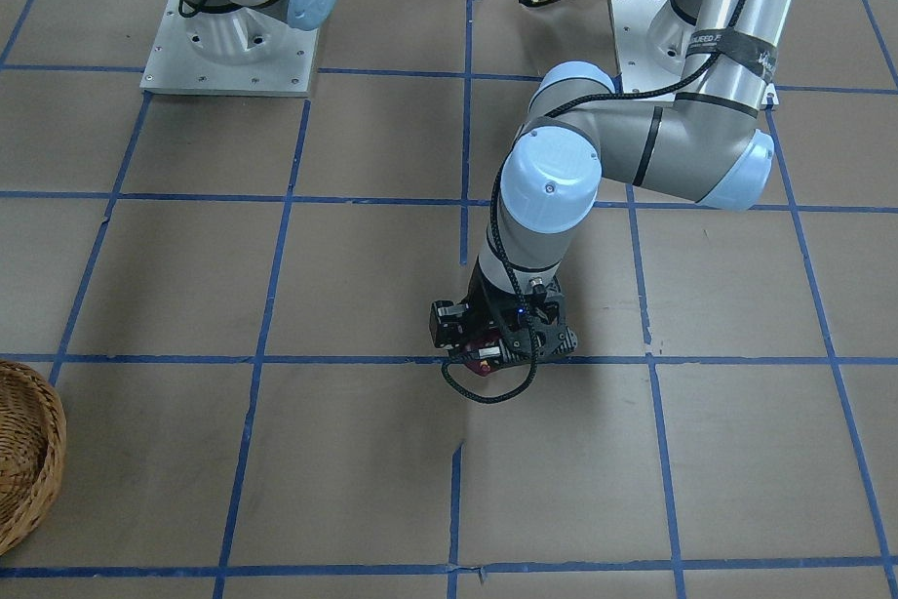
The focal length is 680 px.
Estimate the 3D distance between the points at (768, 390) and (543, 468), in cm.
30.3
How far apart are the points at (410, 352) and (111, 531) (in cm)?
37.4
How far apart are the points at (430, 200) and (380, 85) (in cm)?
23.6
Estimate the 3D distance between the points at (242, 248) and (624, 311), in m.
0.519
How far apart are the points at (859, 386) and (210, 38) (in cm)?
104.1
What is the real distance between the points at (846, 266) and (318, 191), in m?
0.751
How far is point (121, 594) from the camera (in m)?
0.705
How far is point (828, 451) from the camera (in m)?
0.816
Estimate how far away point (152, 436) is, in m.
0.792
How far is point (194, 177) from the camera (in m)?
0.975
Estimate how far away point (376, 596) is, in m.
0.717
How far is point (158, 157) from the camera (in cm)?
98.7
